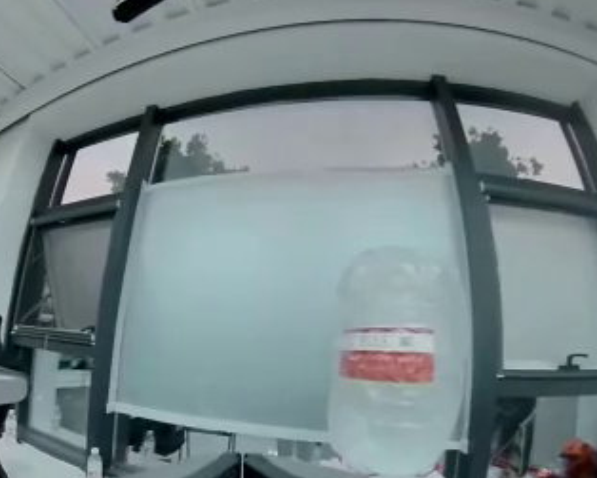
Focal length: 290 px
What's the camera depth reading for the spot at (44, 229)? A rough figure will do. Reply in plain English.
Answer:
Maybe 160 centimeters.
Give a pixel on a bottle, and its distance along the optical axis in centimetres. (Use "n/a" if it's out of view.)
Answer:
(392, 362), 49 centimeters
